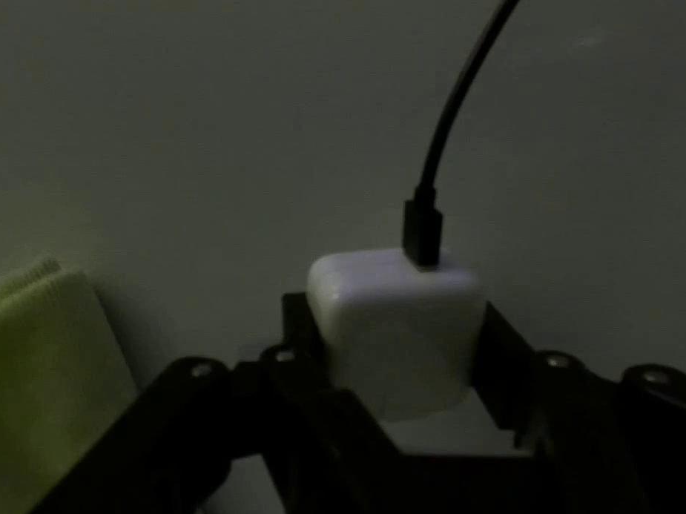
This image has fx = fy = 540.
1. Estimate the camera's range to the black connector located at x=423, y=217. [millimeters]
141 mm
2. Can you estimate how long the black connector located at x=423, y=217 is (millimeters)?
20 mm
